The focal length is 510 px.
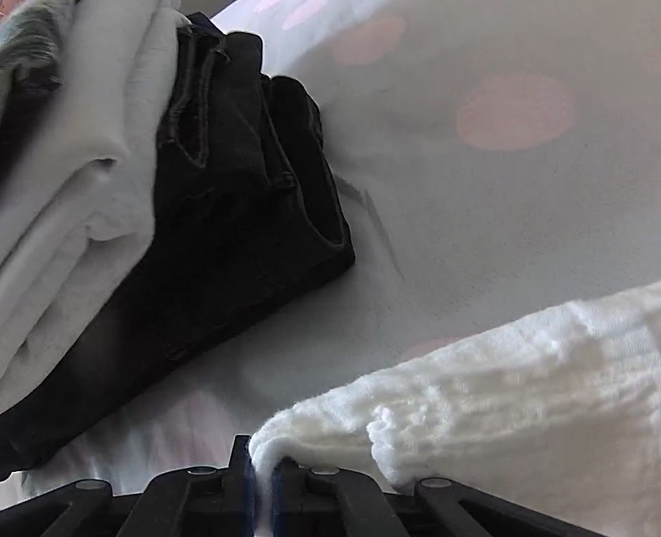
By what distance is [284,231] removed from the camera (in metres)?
0.23

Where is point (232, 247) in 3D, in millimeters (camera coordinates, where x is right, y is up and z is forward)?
(-45, 10, 233)

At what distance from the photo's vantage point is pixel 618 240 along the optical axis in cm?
18.9

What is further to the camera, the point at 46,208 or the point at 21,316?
the point at 21,316

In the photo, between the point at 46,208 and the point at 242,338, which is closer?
the point at 46,208

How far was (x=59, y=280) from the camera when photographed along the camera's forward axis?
18.5 cm

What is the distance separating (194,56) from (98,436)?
25.7 cm

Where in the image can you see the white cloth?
(605, 389)

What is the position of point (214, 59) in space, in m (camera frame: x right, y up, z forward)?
(-0.065, 0.127, 0.284)

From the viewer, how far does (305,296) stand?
0.890 ft

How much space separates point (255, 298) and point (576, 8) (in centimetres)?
28.5

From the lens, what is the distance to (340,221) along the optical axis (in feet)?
0.84

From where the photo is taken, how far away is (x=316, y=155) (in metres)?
0.28

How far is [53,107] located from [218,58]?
162mm

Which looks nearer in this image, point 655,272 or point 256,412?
point 655,272

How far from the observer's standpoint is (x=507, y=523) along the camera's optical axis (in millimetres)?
80

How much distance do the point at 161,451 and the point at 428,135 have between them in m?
0.24

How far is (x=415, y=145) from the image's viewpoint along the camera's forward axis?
0.961 feet
